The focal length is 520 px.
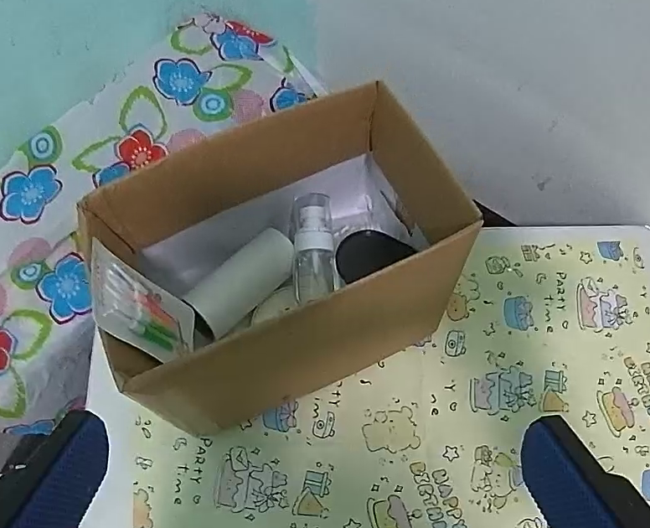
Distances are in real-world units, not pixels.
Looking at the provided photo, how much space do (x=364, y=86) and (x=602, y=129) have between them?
0.820 ft

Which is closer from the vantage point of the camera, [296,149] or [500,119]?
[296,149]

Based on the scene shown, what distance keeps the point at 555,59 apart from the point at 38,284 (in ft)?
1.94

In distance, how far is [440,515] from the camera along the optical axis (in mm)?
376

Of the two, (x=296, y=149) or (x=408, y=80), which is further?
(x=408, y=80)

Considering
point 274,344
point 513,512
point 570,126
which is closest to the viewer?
point 274,344

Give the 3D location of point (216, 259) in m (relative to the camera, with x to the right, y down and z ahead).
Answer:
(-0.094, -0.004, 0.442)

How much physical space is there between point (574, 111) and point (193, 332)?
0.40 m

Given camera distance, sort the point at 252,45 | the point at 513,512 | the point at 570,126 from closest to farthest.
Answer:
the point at 513,512 < the point at 570,126 < the point at 252,45

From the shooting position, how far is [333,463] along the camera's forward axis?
396 mm

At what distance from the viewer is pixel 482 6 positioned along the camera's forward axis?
413 millimetres

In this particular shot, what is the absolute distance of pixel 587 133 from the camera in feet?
1.48

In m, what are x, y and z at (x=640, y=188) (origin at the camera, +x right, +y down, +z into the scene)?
(0.323, -0.074, 0.452)

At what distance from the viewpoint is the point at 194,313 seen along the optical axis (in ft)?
1.28

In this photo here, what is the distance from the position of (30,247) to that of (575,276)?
0.58m

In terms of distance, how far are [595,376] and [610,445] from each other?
0.07 meters

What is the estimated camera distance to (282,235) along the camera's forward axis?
1.438ft

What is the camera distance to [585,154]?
47.2 centimetres

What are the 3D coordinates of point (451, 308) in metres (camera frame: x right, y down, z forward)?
(0.113, 0.039, 0.449)

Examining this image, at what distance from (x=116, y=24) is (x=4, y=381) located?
452 mm

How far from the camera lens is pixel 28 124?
1.752 ft

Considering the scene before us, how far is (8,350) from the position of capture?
0.49 meters

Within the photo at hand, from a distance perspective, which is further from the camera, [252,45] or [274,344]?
[252,45]
